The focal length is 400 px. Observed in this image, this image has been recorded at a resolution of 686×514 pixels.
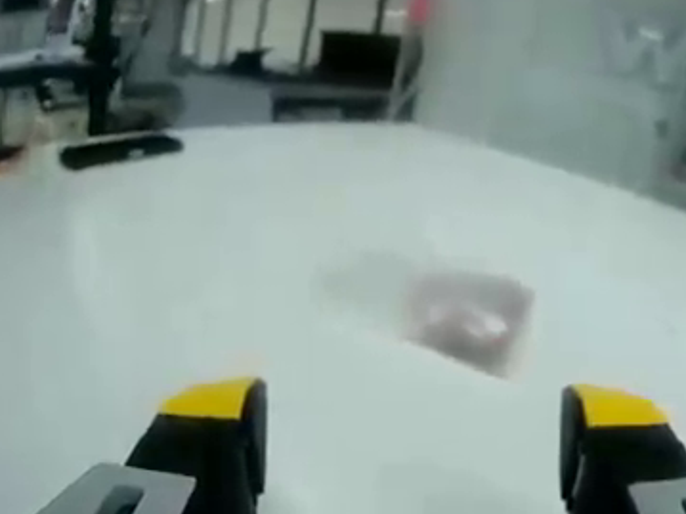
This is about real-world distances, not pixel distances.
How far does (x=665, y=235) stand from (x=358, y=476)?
56.6 cm

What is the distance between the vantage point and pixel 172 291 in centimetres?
23.3

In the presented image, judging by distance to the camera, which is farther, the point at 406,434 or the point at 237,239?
the point at 237,239

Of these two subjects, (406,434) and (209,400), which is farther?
(406,434)

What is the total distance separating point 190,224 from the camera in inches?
12.52

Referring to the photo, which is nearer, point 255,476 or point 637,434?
point 637,434

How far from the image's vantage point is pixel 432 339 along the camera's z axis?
0.225 meters

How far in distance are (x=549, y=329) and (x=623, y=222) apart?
37.7cm

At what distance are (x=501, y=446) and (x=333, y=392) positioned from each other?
0.079 m

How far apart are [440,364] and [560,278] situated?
170 millimetres

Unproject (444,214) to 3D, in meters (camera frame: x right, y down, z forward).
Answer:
(0.107, -0.044, 0.418)

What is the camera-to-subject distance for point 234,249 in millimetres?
292

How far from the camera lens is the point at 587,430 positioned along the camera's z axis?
73 millimetres

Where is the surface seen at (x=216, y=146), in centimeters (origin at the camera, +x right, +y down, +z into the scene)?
(-19.3, -15.9, 57.0)

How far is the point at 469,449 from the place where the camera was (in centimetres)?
15.3

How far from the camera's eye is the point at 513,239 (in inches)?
14.79

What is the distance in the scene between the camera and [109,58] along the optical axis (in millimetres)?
573
